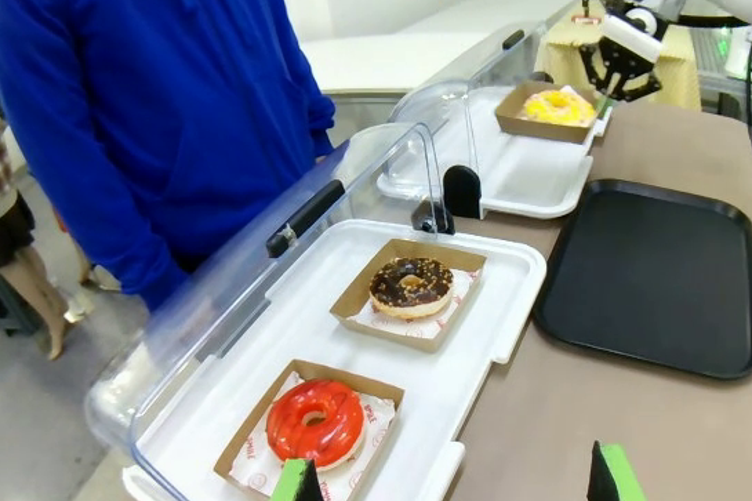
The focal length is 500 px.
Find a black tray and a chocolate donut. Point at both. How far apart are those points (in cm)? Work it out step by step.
Black tray: pixel (651, 280), depth ≈ 55.7 cm
Chocolate donut: pixel (411, 287), depth ≈ 55.9 cm
Gap in the image plane ≈ 28.9 cm
Depth gap = 55.9 - 55.7 = 0.2 cm
Straight-line distance = √(gap in the image plane² + depth gap²) = √(28.9² + 0.2²) = 28.9 cm
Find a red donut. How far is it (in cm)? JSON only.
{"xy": [316, 421], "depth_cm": 44.1}
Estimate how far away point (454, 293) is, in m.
0.565
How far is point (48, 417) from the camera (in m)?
1.831
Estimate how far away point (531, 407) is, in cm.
45.8
